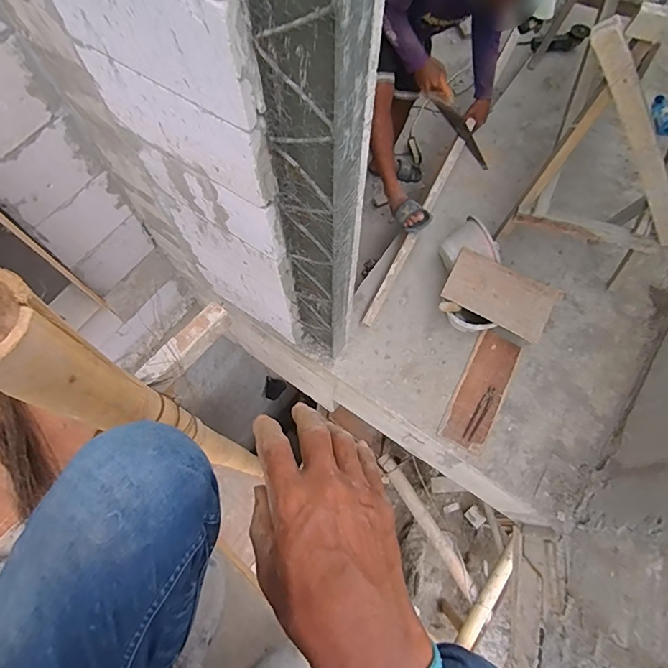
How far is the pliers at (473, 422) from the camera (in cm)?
157.7
